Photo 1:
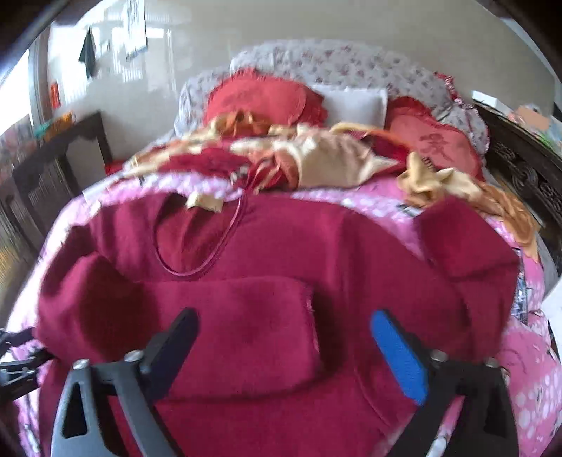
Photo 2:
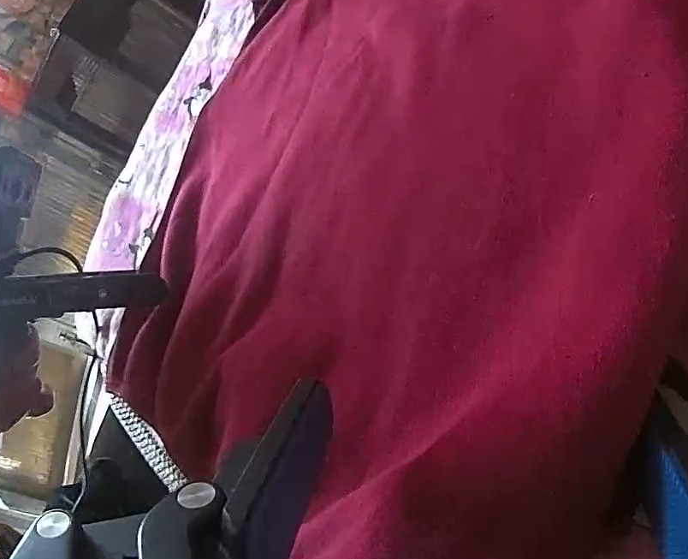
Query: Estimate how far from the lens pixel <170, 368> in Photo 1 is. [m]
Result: 0.070 meters
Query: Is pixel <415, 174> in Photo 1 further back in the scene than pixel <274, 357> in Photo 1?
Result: yes
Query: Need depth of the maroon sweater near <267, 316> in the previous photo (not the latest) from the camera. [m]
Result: 0.154 meters
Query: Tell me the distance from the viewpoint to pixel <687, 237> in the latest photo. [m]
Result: 0.095 meters
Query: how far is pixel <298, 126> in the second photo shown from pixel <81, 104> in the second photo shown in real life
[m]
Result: 2.184 meters
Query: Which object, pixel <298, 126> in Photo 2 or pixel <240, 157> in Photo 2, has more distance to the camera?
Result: pixel <240, 157> in Photo 2
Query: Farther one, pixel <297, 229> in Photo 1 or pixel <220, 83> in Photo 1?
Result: pixel <220, 83> in Photo 1
